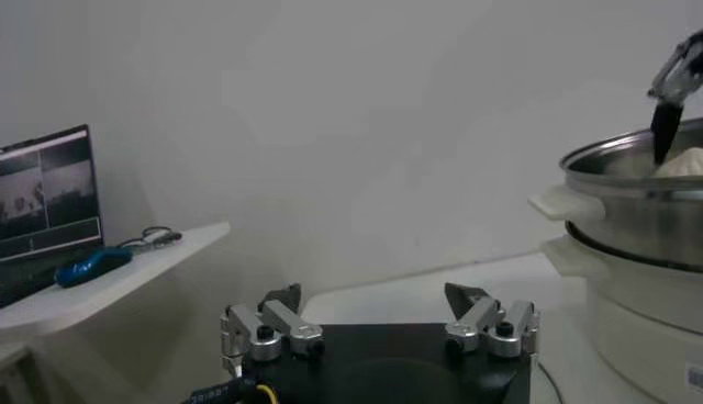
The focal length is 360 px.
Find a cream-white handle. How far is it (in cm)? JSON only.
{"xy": [562, 203], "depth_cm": 34.8}
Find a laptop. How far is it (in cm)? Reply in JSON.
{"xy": [49, 208], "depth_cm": 72.5}
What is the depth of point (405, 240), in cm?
73.8
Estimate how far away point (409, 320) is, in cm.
57.8
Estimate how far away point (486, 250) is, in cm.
71.7
